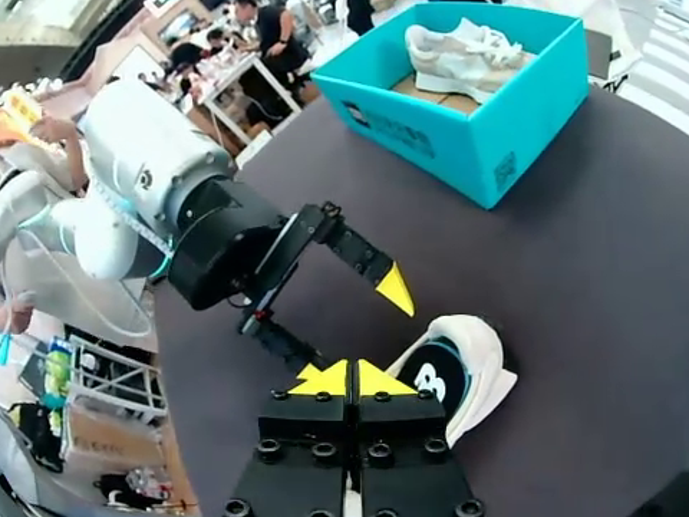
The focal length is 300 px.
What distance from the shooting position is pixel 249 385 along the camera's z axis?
1.331 feet

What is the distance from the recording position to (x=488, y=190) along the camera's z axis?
309 mm

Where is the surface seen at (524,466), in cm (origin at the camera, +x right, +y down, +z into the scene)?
(16.6, 19.6, 19.5)

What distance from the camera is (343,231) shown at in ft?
0.71

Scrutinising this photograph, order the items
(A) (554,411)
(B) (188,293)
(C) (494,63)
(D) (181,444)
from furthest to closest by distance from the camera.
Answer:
(D) (181,444) > (C) (494,63) > (A) (554,411) > (B) (188,293)

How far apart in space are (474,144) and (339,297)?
9.86 inches

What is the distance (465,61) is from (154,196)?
17.79 inches

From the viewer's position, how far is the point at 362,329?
1.175 feet

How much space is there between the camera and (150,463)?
1342 mm

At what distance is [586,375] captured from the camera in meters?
0.20

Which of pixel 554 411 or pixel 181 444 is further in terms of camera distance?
pixel 181 444

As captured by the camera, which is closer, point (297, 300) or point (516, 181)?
point (516, 181)

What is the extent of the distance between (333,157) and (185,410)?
55.3cm

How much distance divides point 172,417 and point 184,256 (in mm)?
500

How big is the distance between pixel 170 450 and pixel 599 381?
7.271 ft

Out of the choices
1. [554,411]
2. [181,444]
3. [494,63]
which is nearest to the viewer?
[554,411]

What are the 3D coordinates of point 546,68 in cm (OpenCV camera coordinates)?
(22.7, -21.5, 23.4)

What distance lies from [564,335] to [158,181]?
1.269 ft

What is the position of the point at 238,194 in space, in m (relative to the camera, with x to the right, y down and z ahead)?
(-0.080, -0.048, 0.216)

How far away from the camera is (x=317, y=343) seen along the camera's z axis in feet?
1.25

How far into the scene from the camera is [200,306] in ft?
0.58

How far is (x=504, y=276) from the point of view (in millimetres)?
294

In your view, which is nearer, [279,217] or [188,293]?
[188,293]
